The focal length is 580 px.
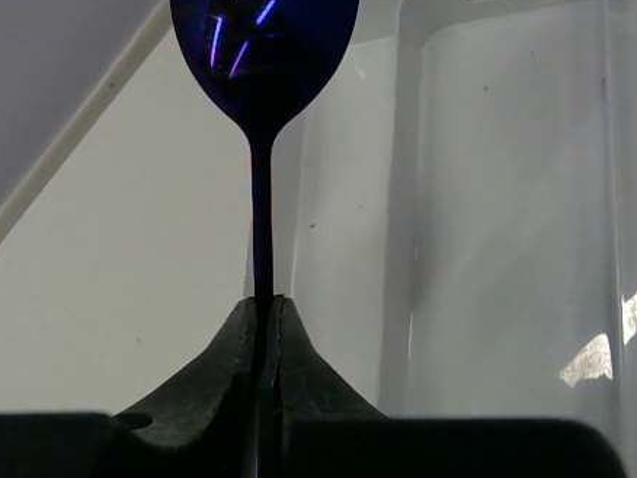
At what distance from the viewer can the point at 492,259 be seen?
243mm

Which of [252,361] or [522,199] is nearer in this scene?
[252,361]

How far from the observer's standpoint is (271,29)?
0.115 metres

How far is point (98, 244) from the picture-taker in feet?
1.156

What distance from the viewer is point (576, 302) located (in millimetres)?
225

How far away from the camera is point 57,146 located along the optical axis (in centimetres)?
40.2

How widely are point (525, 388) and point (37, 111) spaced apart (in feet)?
1.167

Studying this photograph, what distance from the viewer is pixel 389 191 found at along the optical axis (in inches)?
10.53

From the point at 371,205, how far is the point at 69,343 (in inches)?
8.03

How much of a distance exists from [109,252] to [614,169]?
27.2cm

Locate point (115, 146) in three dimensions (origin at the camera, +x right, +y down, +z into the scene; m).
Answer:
(-0.133, -0.061, 0.370)

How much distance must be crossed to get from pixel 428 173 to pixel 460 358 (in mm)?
84

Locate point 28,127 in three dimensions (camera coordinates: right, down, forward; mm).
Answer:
(-206, -79, 396)

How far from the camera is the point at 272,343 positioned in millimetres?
112

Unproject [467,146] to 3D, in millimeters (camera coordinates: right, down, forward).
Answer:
(66, -42, 261)

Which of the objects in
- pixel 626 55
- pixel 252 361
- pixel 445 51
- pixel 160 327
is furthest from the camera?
pixel 160 327

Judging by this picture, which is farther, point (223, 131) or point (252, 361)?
point (223, 131)

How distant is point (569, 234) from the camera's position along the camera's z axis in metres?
0.232

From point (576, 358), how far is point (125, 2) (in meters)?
0.349

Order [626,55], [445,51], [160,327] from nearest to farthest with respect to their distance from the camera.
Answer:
[626,55] < [445,51] < [160,327]

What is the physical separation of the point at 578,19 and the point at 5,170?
376 millimetres

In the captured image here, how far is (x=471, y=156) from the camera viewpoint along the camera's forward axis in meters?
0.259

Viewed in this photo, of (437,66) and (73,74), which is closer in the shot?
(437,66)
